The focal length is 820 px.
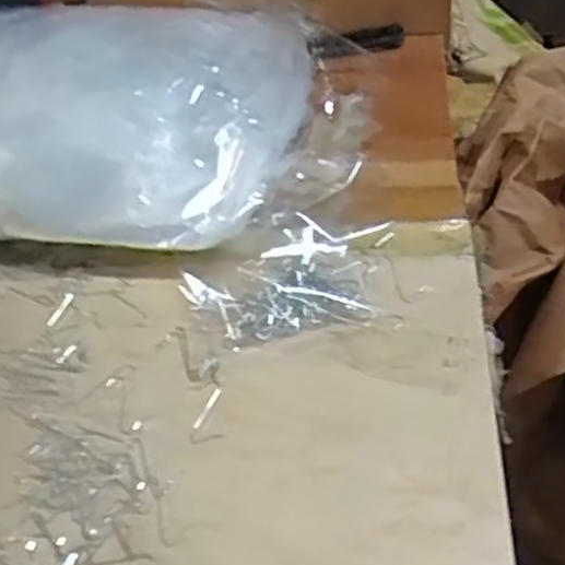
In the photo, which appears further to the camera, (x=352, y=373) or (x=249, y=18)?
(x=249, y=18)

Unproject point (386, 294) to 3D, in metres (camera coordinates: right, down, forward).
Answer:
(0.057, 0.007, 0.444)

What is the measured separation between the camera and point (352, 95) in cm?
54.8

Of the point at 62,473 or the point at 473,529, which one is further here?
the point at 62,473

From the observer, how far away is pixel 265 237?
476mm

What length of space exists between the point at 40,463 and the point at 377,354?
0.173 m

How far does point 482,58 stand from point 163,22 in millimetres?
338

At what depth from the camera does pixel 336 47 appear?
1.918ft

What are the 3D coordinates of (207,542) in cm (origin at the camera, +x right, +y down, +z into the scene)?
(-3.3, 11.5, 36.3)

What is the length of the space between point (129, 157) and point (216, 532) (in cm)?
21.5

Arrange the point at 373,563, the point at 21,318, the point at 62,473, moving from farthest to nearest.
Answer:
the point at 21,318 > the point at 62,473 > the point at 373,563

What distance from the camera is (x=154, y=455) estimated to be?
39.4 cm

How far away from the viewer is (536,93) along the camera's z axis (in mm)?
629

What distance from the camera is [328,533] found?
14.13 inches

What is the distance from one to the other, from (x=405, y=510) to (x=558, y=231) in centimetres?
28.1

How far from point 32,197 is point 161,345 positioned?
11.9 cm

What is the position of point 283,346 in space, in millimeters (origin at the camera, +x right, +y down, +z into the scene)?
(1, 34, 429)

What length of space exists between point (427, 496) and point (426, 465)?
1.6 centimetres

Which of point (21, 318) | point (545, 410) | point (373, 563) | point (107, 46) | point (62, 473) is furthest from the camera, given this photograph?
point (545, 410)

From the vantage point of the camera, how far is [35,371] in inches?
17.27

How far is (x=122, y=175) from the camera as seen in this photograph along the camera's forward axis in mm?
464

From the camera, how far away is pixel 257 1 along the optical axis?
22.16 inches

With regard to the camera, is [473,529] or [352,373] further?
[352,373]
